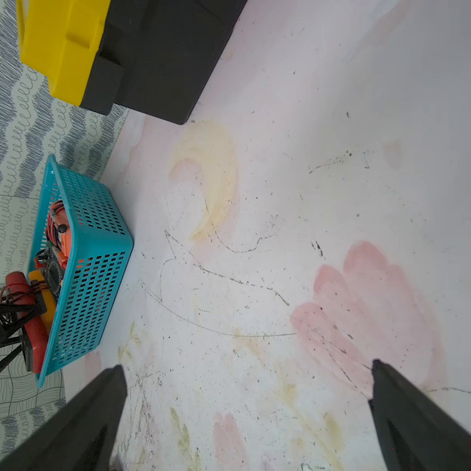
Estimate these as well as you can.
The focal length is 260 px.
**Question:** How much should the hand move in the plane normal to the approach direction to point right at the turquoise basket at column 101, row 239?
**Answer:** 22.6 centimetres left, then 11.0 centimetres down

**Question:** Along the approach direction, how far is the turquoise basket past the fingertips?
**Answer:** Roughly 30.2 centimetres

